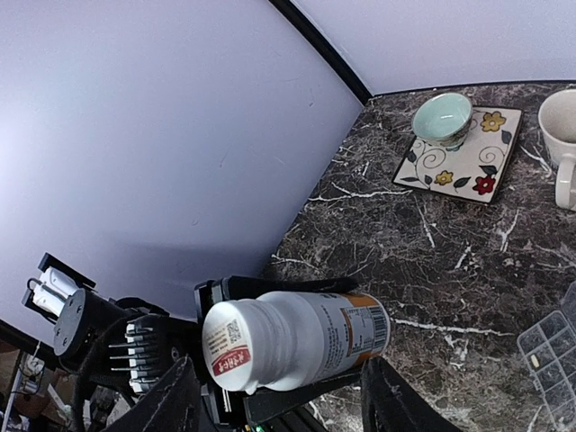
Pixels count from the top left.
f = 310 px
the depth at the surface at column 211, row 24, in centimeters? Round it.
Estimated at 61 cm.
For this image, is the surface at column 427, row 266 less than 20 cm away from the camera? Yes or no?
No.
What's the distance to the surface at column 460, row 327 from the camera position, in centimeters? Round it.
Roughly 34 cm from the viewpoint.
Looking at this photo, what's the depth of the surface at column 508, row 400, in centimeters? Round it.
I'd estimate 24 cm.
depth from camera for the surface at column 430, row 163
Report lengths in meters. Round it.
The surface at column 430, row 163 sits about 0.51 m away.
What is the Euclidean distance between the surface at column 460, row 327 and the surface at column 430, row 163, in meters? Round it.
Just about 0.30 m.
